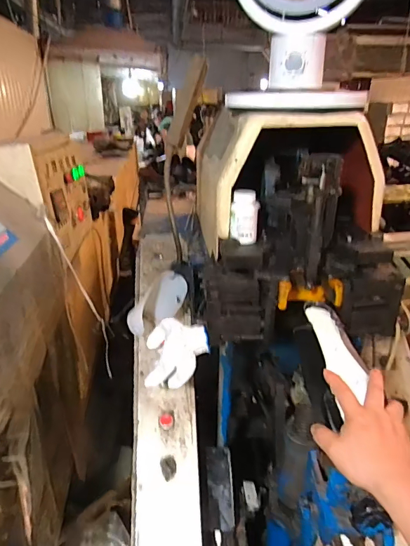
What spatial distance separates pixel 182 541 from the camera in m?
0.77

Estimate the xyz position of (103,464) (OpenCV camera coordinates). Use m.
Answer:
(-0.328, 0.619, 1.309)

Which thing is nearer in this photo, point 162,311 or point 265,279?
point 265,279

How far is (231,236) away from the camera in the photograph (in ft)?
2.46

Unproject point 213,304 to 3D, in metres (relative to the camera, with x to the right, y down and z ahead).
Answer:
(0.014, 0.055, 0.709)

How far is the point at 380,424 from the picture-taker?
0.49 meters

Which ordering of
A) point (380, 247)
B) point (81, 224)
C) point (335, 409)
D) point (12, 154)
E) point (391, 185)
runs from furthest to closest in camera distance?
point (391, 185)
point (81, 224)
point (12, 154)
point (380, 247)
point (335, 409)

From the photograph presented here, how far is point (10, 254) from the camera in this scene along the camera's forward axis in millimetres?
671

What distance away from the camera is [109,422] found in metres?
1.50

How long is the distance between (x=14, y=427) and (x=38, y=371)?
0.12m

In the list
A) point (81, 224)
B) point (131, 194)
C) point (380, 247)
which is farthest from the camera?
point (131, 194)

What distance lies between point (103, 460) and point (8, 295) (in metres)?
0.92

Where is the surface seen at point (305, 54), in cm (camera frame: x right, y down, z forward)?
(17.8, -38.8, 71.8)

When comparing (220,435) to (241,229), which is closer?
(241,229)

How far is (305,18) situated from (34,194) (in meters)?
0.63

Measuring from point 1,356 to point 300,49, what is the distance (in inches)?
27.73

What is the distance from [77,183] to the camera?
1136 millimetres

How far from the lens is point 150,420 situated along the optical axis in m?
0.87

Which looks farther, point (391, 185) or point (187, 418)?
point (391, 185)

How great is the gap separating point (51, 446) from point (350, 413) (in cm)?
58.7

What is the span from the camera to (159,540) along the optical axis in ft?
2.52

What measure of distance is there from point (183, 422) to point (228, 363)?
0.580 feet

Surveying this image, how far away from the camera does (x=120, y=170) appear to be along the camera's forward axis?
263.5 centimetres
